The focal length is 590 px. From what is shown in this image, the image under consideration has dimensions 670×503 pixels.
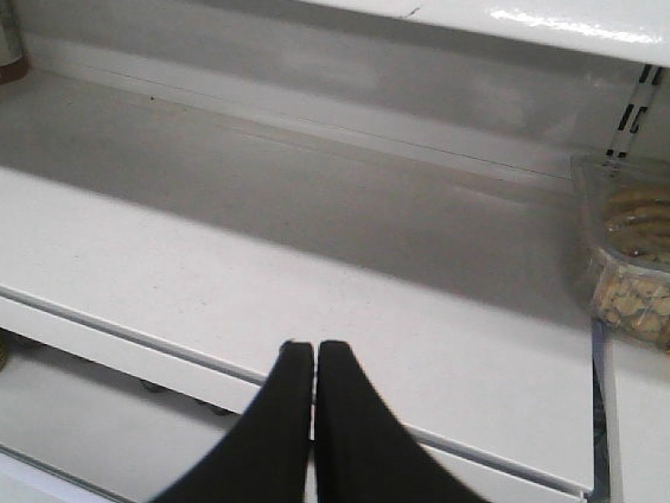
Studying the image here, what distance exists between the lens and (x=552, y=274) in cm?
53.4

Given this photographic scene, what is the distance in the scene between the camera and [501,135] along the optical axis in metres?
0.62

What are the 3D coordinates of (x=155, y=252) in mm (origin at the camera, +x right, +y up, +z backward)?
(-158, -1, -515)

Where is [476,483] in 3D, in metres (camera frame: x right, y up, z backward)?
(0.092, -0.151, -0.390)

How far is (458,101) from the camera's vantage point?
613mm

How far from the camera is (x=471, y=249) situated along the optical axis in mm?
551

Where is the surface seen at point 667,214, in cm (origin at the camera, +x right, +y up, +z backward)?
(25.6, 2.9, -46.3)

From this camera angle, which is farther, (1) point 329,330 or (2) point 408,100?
(2) point 408,100

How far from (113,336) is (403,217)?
0.29m

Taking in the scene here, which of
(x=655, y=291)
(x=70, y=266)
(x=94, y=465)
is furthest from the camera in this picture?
(x=94, y=465)

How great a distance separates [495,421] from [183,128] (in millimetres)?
476

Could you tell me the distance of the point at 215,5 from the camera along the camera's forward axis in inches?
25.32

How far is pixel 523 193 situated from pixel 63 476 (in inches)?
23.92

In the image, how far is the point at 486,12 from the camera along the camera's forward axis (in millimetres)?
219

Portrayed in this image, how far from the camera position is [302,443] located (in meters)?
0.08

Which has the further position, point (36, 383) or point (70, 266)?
point (36, 383)

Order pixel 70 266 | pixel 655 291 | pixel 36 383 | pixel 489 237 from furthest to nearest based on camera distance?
pixel 36 383 → pixel 489 237 → pixel 70 266 → pixel 655 291

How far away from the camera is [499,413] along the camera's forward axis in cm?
41.4

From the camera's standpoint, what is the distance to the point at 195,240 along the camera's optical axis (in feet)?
1.75

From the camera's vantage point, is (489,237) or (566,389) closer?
(566,389)

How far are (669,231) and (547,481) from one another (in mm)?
207

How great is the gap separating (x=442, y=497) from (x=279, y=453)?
0.02 meters

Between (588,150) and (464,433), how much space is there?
34.4cm
